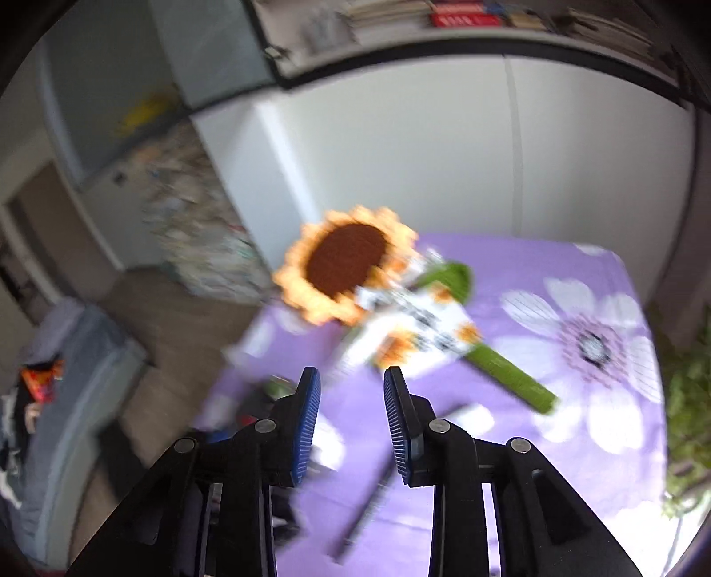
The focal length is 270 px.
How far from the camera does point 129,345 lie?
1026 millimetres

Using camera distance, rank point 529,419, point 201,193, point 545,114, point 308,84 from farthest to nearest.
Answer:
point 201,193 > point 308,84 > point 545,114 > point 529,419

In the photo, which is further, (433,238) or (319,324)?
(433,238)

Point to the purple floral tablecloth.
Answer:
(578, 466)

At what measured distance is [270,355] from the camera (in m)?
0.36

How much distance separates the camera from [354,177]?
0.63 m

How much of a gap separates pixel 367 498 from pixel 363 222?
35.4cm

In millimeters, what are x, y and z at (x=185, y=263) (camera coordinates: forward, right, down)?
(1322, -939, -225)

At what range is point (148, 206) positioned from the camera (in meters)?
1.05

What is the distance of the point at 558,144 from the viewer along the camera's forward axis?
373mm

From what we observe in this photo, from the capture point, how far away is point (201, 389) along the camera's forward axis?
102.1cm

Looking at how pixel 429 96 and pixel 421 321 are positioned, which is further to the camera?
pixel 429 96

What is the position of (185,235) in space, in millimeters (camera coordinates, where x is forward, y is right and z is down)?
(1127, -815, -329)

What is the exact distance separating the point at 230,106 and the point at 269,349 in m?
0.58

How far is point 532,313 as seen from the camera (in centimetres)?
29.1

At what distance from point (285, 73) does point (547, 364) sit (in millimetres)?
753

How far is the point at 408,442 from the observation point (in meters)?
0.07

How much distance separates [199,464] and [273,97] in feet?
2.36
